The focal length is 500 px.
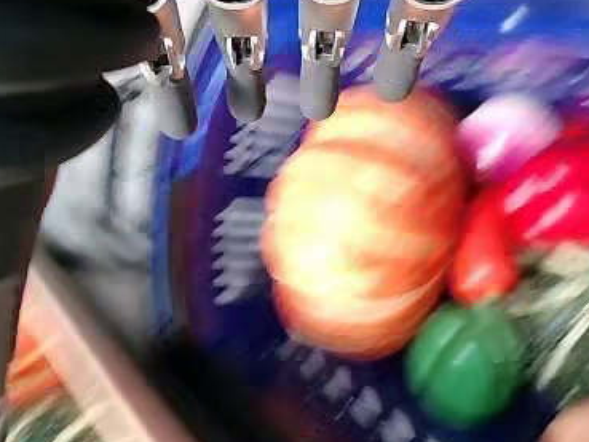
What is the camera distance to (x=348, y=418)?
1.156ft

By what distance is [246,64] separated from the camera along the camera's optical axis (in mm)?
153

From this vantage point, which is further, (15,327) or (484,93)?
(484,93)

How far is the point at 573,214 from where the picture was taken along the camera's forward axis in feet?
0.99

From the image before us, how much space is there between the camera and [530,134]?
0.35 m

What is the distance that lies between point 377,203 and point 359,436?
158 mm

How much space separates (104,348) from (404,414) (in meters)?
0.22

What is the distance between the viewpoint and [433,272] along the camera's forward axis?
1.166ft

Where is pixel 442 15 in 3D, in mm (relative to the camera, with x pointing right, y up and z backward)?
(36, 50, -125)

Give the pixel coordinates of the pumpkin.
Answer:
(364, 225)

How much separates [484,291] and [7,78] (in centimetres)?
35.7

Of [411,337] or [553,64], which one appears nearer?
[553,64]

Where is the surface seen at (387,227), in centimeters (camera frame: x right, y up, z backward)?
(6.0, -0.4, -32.8)

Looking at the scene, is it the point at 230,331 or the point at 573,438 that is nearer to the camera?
the point at 573,438

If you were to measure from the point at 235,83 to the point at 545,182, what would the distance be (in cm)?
23.0

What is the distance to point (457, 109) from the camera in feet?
1.24

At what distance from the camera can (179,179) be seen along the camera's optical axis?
1.300 feet

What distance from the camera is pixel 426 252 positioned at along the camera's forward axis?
34.7 cm
